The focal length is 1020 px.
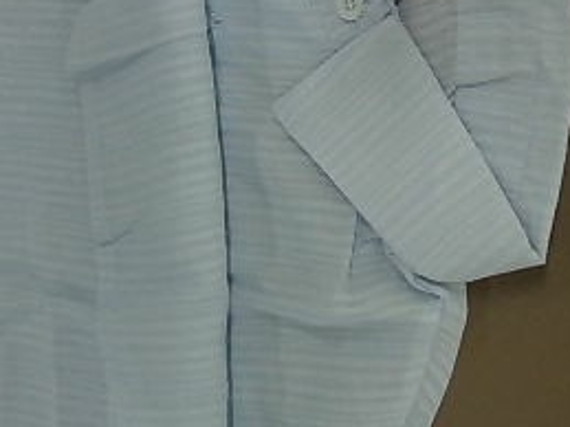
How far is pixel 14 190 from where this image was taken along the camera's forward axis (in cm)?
47.2

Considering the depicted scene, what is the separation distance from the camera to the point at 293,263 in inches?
15.72

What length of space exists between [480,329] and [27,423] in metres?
0.22

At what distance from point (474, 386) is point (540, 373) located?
2.6cm

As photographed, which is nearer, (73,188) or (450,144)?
(450,144)

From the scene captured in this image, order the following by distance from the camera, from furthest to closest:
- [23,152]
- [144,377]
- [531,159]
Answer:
1. [23,152]
2. [144,377]
3. [531,159]

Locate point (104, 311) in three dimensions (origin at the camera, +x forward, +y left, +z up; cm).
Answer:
(44.7, 7.6, -4.1)

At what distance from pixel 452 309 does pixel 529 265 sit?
3.3 centimetres

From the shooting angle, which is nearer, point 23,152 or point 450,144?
point 450,144

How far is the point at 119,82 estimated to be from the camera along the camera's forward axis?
0.44 m

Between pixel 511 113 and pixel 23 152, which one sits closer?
pixel 511 113

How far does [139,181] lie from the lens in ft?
1.42

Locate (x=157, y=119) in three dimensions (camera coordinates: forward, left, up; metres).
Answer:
(0.426, 0.052, 0.039)

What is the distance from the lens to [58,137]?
18.08 inches

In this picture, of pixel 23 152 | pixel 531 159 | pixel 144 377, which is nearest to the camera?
pixel 531 159

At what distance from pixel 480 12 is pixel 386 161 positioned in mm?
64

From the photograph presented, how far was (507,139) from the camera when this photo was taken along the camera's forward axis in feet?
1.16

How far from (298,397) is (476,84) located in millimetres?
140

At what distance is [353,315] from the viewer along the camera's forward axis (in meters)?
0.39

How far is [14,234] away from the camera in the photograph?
1.555 ft

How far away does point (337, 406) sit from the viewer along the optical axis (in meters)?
0.39

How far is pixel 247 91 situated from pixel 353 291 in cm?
9.1

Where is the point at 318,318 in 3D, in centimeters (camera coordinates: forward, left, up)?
(39.4, -1.3, -4.0)
